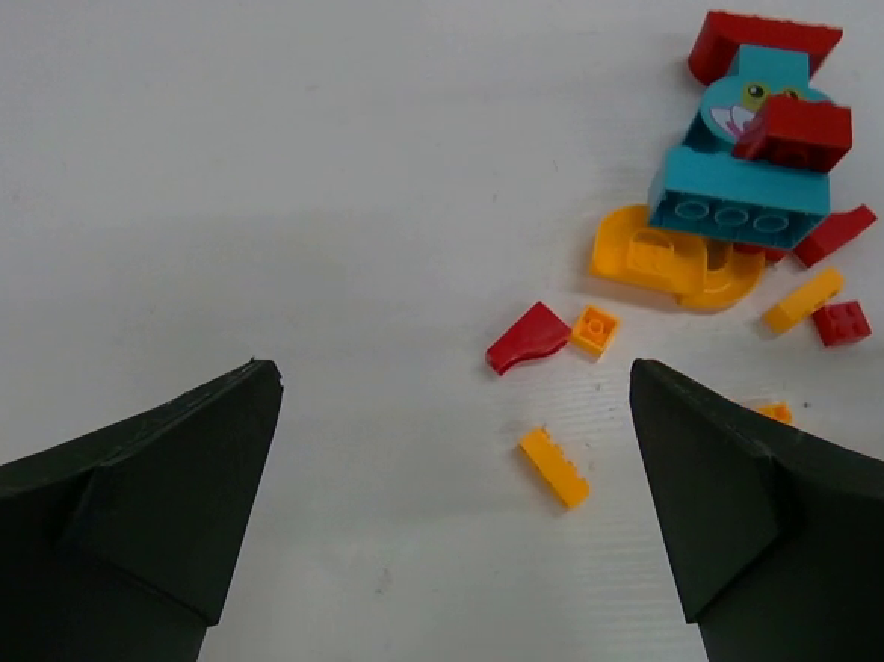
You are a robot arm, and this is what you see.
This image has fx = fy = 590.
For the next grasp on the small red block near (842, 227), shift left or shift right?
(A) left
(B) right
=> (B)
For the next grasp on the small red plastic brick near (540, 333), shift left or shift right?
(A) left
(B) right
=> (B)
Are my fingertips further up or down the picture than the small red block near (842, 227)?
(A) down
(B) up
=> (A)
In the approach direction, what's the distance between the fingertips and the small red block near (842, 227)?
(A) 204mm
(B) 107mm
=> (B)
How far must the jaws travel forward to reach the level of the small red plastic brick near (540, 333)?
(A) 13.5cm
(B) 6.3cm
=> (B)
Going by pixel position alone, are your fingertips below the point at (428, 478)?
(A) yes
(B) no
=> (B)
